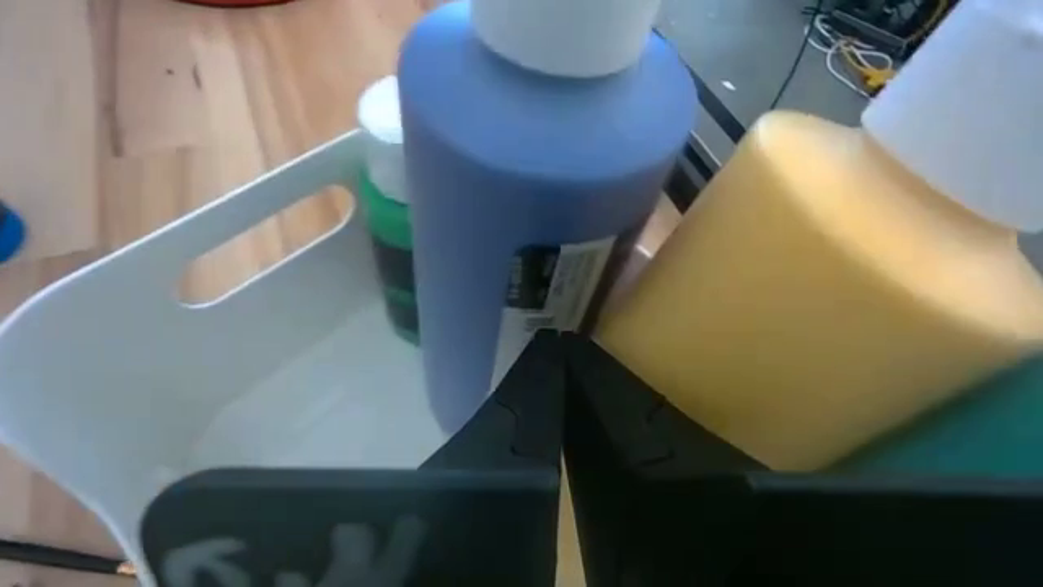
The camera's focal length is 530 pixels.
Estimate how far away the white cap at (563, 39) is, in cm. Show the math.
Actual size ≈ 2.5 cm
Edges: (481, 39), (646, 39)
Size in pixels = 646 − 481 = 165 px
Distance from the camera = focal length × actual size / size in pixels = 530 × 2.5 / 165 = 8.0 cm
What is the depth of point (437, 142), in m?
0.08
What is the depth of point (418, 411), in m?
0.19
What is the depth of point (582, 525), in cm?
8.5
